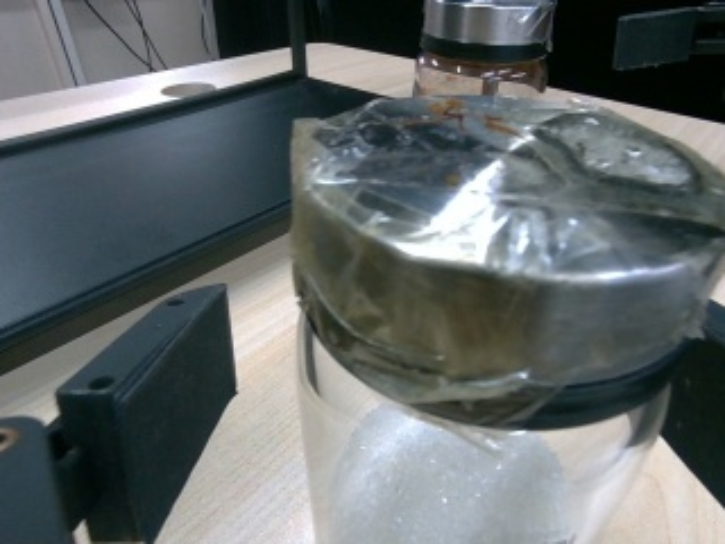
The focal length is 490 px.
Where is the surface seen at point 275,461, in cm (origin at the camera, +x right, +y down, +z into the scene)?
(-3.1, 6.8, 17.8)

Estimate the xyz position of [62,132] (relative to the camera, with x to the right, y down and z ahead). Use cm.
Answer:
(-22.4, -10.5, 38.0)

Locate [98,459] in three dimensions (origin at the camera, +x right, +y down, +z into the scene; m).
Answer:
(-0.035, 0.025, 0.067)

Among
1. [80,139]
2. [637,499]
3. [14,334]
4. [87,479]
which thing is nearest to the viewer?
[87,479]

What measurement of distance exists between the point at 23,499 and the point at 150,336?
30 mm

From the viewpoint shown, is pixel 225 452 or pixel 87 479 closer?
pixel 87 479

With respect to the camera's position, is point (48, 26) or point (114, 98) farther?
point (48, 26)

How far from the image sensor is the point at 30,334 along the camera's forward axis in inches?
8.57

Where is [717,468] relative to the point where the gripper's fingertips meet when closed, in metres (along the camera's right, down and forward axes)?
(0.039, 0.023, -0.040)

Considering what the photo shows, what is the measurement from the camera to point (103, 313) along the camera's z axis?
0.777ft

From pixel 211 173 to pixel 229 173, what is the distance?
1.2 cm

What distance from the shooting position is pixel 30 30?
1.347m

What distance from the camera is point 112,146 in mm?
376

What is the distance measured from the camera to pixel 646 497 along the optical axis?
158mm

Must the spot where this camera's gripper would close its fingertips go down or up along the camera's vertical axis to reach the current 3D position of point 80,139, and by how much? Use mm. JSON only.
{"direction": "up", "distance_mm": 109}

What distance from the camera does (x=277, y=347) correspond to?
0.224 meters

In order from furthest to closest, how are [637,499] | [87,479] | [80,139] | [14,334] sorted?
1. [80,139]
2. [14,334]
3. [637,499]
4. [87,479]

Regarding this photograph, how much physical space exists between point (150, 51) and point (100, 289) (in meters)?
1.600

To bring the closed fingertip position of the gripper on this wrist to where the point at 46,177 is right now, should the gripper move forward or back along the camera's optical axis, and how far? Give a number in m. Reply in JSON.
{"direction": "forward", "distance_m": 0.222}

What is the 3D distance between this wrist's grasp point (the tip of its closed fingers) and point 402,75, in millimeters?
493

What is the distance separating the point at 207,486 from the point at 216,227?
0.494ft

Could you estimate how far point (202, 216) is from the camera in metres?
0.291

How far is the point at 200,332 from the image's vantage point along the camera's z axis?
86 mm

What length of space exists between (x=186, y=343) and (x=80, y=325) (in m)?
0.180

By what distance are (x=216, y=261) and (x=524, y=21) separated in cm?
19.0

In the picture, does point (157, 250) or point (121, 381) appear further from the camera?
point (157, 250)

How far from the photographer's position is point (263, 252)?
0.284 meters
